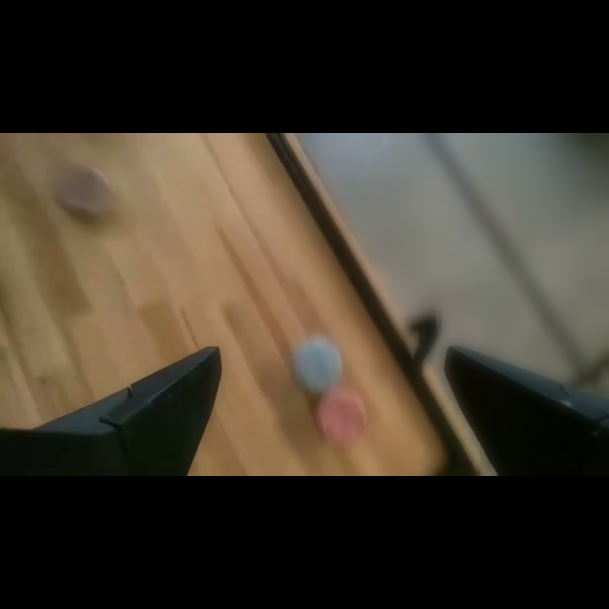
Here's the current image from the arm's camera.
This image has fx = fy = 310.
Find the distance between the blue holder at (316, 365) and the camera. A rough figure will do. about 38 cm
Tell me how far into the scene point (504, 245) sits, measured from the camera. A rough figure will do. about 168 cm
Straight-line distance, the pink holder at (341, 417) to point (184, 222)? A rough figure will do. about 34 cm
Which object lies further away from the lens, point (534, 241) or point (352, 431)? point (534, 241)
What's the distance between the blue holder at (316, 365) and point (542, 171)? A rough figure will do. about 229 cm
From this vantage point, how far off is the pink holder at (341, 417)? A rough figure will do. about 38 cm
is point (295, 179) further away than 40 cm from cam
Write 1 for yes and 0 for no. 1
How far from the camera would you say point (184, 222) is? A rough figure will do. about 43 cm
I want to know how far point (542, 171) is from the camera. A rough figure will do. about 190 cm
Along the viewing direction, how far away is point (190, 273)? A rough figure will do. about 41 cm
